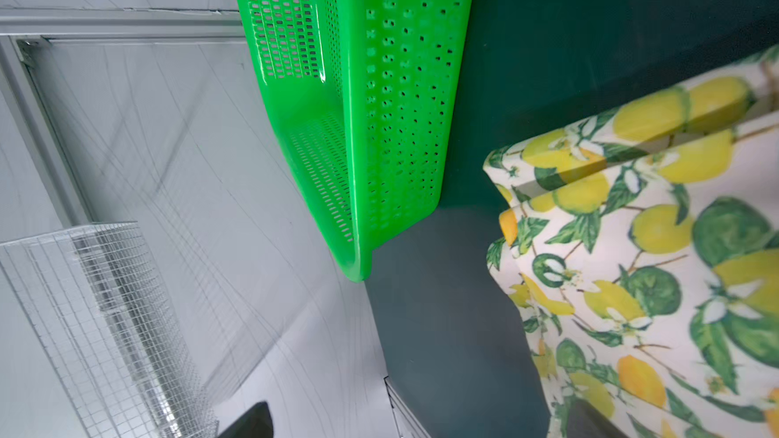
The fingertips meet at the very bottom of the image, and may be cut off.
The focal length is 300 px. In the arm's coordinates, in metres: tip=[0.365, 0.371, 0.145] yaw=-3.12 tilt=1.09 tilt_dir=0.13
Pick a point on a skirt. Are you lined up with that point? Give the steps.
Skirt: pixel (670, 289)
Spot straight below the gripper: (616, 304)
Gap right in the image ≈ 0.013 m
Gap up in the image ≈ 0.019 m
Image right, in the arm's axes = (cos(yaw), sin(yaw)) = (cos(-3.12), sin(-3.12)) = (-1.000, -0.022)
Image up, in the arm's axes = (-sin(yaw), cos(yaw)) = (0.022, -1.000)
Move = gap right × image right + gap up × image up = 0.013 × (-1.000, -0.022) + 0.019 × (0.022, -1.000) = (-0.013, -0.019) m
New position = tip + move = (0.365, 0.371) + (-0.013, -0.019) = (0.352, 0.352) m
Distance to move = √((-0.013)² + (-0.019)²) = 0.023 m
Lined up (within 0.02 m)? 0.023 ≥ 0.02, so no
